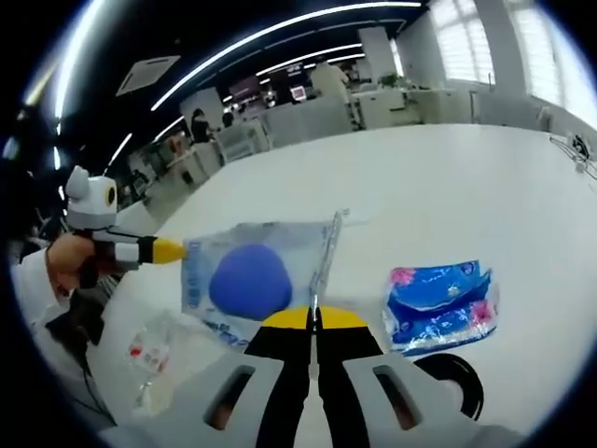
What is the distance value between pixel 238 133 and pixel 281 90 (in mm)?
941

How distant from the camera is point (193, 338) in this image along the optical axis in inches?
8.88

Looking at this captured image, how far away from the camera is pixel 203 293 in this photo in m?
0.199

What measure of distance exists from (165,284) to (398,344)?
464 mm

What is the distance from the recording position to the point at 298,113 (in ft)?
3.243

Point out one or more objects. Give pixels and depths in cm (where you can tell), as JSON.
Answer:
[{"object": "coiled black cable", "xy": [457, 374]}, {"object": "crumpled clear bottle", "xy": [149, 359]}, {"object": "blue tissue pack", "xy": [438, 303], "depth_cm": 15.9}]

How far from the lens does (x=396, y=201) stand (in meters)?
0.349

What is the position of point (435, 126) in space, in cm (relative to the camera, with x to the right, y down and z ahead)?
(53.1, -38.8, 64.5)

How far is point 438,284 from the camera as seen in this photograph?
0.190m

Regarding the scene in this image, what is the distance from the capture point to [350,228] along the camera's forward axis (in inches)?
13.04

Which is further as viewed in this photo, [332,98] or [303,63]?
[303,63]

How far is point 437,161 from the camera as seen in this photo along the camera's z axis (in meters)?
0.421

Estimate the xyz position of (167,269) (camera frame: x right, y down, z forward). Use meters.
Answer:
(-0.356, 0.128, 0.390)

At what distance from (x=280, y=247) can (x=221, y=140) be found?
3.103 meters

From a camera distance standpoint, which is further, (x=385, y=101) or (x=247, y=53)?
(x=247, y=53)

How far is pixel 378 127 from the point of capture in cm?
256.6

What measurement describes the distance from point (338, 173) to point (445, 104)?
2900mm

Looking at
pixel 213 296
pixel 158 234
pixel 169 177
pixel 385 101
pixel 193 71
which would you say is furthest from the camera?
pixel 169 177
